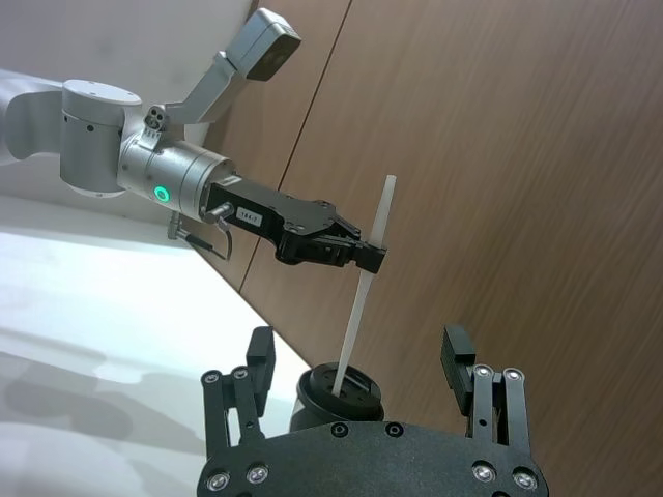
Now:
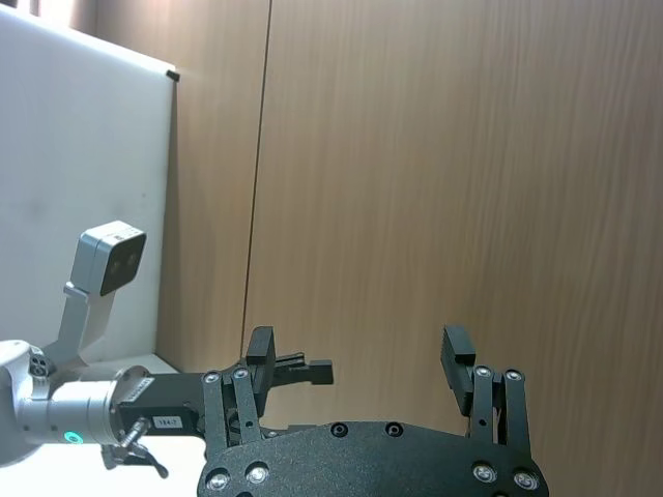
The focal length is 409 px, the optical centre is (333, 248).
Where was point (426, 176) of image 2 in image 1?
[494, 101]
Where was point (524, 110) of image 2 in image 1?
[617, 51]
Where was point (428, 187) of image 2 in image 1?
[493, 112]
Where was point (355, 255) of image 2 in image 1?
[399, 165]
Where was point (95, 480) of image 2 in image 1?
[107, 297]
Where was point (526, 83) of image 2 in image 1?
[630, 23]
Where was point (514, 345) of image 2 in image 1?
[527, 273]
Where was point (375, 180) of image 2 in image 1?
[442, 97]
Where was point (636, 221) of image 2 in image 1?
out of view
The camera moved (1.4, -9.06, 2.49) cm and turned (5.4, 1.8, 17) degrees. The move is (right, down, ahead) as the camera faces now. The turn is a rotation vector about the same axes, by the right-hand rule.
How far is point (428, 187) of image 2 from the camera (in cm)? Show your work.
In image 1: (493, 112)
Lens distortion: small
With the camera's turn undone = (493, 112) rotated by (-5.4, -1.8, -17) degrees = (435, 117)
Shift in y = 117 − 187 = -70 px
Pixels from centre = 117 − 248 = -131 px
Depth = (focal length × move down − pixels from centre × move ahead) / shift = (409 × (-9.06) − (-131) × 2.49) / (-70) = (-3705.54 − (-326.19)) / (-70) = -3379.35 / (-70) = 48.3 cm
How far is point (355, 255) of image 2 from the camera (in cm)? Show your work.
In image 1: (399, 165)
Lens distortion: small
With the camera's turn undone = (399, 165) rotated by (-5.4, -1.8, -17) degrees = (364, 191)
Shift in y = 191 − 255 = -64 px
Pixels from centre = 191 − 248 = -57 px
Depth = (focal length × move down − pixels from centre × move ahead) / shift = (409 × (-9.06) − (-57) × 2.49) / (-64) = (-3705.54 − (-141.93)) / (-64) = -3563.61 / (-64) = 55.7 cm
